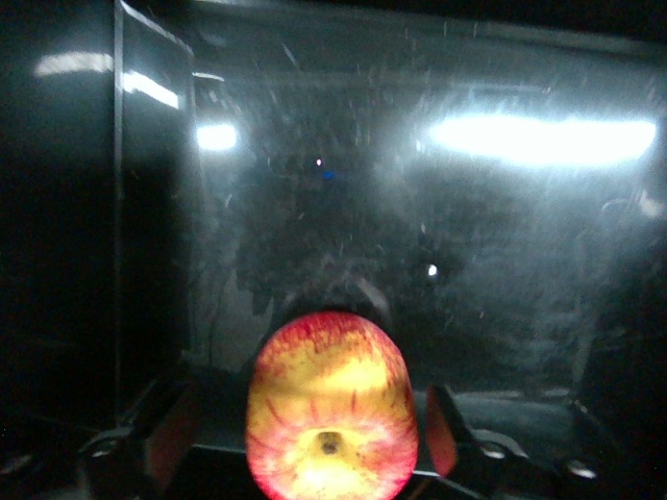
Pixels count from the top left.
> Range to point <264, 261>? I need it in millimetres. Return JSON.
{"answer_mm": 192}
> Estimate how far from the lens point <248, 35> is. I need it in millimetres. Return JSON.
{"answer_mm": 170}
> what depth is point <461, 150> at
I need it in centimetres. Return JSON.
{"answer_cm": 18}
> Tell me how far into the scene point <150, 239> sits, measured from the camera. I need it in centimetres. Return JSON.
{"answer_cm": 19}
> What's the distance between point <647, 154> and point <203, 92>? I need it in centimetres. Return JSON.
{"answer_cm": 20}
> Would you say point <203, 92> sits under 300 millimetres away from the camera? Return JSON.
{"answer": true}
